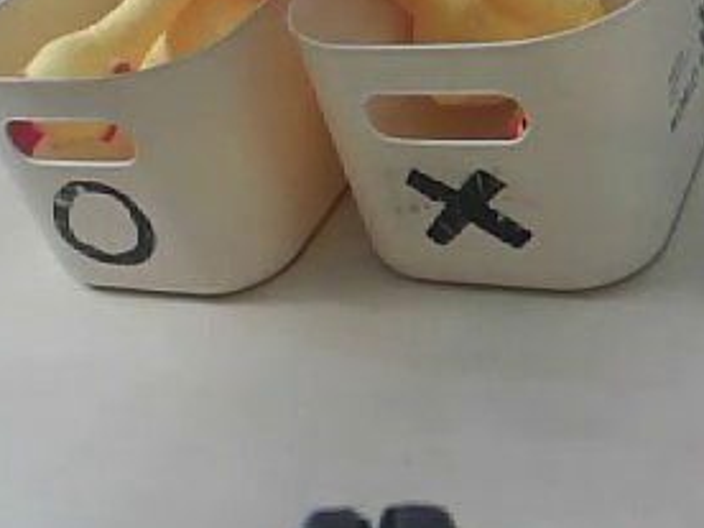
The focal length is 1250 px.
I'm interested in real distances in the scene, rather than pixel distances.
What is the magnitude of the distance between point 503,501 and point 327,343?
5.81 inches

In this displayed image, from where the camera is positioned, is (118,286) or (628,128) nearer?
(628,128)

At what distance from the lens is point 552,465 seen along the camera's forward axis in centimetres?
51.9

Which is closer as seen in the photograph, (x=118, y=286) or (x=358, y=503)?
(x=358, y=503)

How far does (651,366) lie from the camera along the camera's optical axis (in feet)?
1.81

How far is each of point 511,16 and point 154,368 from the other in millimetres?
259

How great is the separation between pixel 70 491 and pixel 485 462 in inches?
7.68

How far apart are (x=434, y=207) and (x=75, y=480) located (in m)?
0.21

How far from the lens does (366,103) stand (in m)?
0.57

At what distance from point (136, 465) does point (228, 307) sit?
0.378ft

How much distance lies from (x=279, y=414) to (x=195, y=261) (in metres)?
0.12

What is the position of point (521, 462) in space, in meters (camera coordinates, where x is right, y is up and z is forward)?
(0.071, -0.083, 0.523)

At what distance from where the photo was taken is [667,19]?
0.55m

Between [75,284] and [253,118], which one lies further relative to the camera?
[75,284]

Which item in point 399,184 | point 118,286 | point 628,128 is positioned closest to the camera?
point 628,128

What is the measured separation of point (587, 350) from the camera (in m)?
0.57

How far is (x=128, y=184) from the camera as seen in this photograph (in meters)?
0.65

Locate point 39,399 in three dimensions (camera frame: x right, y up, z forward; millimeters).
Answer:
(-160, -69, 648)

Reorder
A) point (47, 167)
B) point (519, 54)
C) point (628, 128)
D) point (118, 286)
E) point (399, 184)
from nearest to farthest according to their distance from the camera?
point (519, 54)
point (628, 128)
point (399, 184)
point (47, 167)
point (118, 286)

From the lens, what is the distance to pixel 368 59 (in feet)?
1.79

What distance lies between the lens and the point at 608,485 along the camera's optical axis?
502 millimetres

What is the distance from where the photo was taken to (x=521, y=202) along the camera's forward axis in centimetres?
57.1

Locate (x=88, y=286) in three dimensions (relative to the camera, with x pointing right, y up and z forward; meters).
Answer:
(-0.151, -0.013, 0.722)
